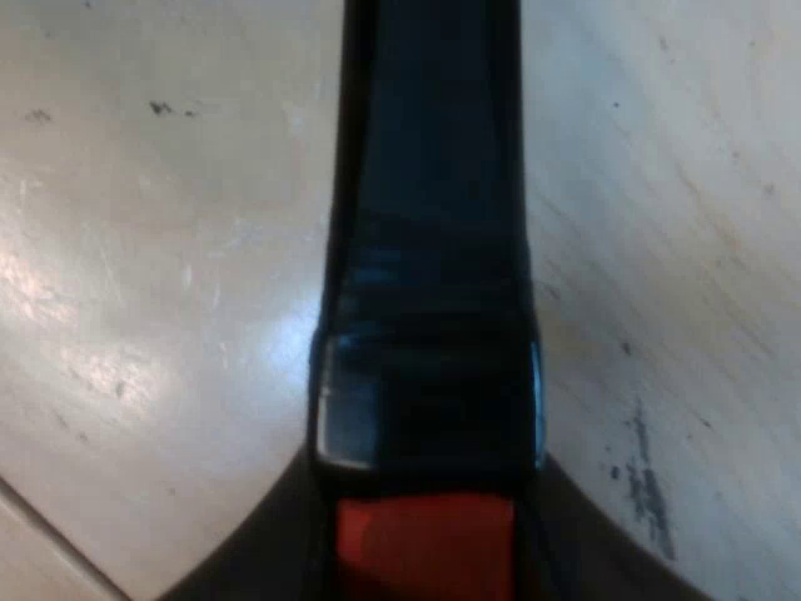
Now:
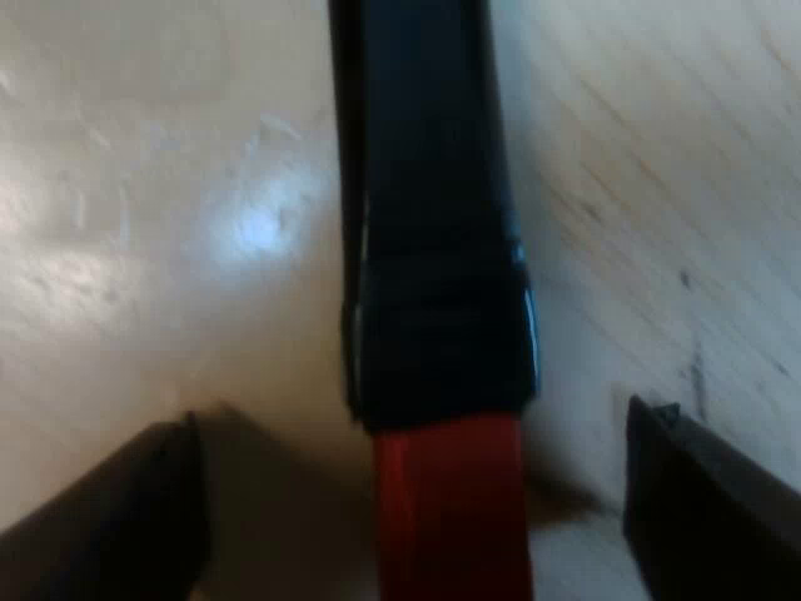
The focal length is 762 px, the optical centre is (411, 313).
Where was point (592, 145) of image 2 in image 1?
[552, 244]
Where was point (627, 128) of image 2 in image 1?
[579, 232]
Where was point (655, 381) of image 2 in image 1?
[604, 428]
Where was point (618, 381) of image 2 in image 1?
[575, 426]
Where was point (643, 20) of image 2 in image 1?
[590, 156]
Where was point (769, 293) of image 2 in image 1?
[693, 361]
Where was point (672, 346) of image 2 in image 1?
[617, 400]
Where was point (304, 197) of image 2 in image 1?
hidden
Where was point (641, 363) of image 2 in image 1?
[593, 413]
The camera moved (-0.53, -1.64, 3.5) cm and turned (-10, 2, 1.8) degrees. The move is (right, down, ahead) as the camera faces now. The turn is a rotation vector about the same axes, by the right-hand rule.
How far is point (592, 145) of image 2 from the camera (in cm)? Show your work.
Same point in image 1: (552, 244)
Lens distortion: small
Corrected for the turn = (552, 244) rotated by (10, -2, -1.8) degrees = (524, 103)
Shift in x = 524 - 592 = -68 px
Pixels from centre = 524 - 411 = 113 px
Depth = (focal length * move right - pixels from centre * move ahead) / shift = (762 * (-0.53) - 113 * 3.5) / (-68) = (-403.86 - 395.5) / (-68) = -799.36 / (-68) = 11.8 cm
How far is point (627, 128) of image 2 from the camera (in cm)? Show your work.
Same point in image 1: (579, 232)
Lens distortion: small
Corrected for the turn = (579, 232) rotated by (10, -2, -1.8) degrees = (552, 90)
Shift in x = 552 - 627 = -75 px
Pixels from centre = 552 - 411 = 141 px
Depth = (focal length * move right - pixels from centre * move ahead) / shift = (762 * (-0.53) - 141 * 3.5) / (-75) = (-403.86 - 493.5) / (-75) = -897.36 / (-75) = 12.0 cm
